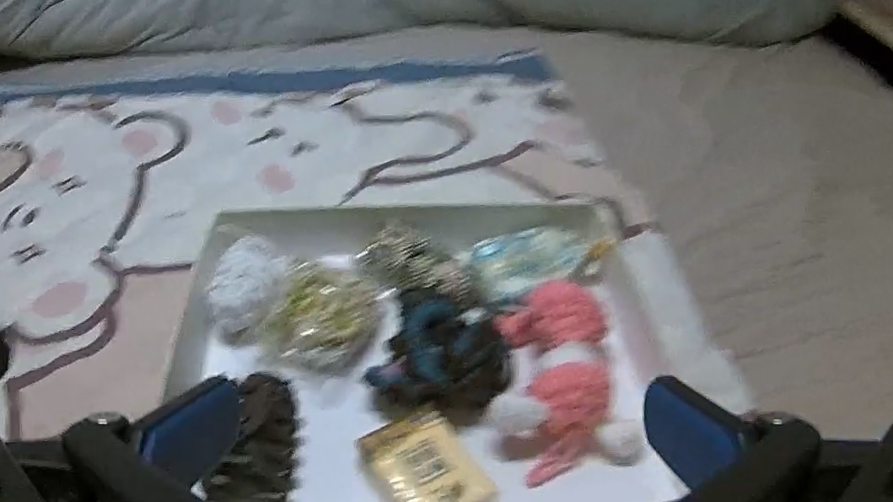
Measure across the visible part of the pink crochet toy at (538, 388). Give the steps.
Actual span ≈ 7.6 cm
Edges: (490, 405), (607, 366)
Apparent span = √((607 − 490)² + (405 − 366)²) = 123 px
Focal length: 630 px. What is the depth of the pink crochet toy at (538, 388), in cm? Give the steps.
Distance from the camera = focal length × actual span ÷ apparent span = 630 × 7.6 ÷ 123 = 38.9 cm
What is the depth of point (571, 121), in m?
0.692
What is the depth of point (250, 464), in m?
0.335
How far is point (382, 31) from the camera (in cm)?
88.2
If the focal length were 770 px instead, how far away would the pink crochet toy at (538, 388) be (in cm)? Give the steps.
Distance from the camera = focal length × actual span ÷ apparent span = 770 × 7.6 ÷ 123 = 47.6 cm
